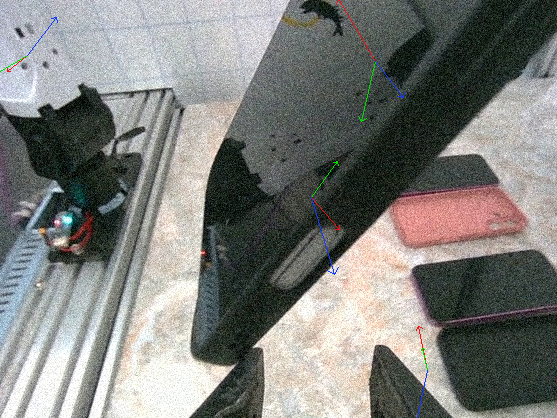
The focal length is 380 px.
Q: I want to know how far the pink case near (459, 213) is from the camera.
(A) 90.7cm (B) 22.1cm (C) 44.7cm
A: (C)
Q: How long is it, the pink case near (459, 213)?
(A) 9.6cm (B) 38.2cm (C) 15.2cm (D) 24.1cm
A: (C)
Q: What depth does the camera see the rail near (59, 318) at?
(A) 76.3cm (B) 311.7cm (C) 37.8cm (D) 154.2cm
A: (C)
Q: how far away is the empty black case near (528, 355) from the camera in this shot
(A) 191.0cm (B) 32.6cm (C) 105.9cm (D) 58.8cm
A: (B)
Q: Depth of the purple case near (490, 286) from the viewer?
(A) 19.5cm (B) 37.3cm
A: (B)
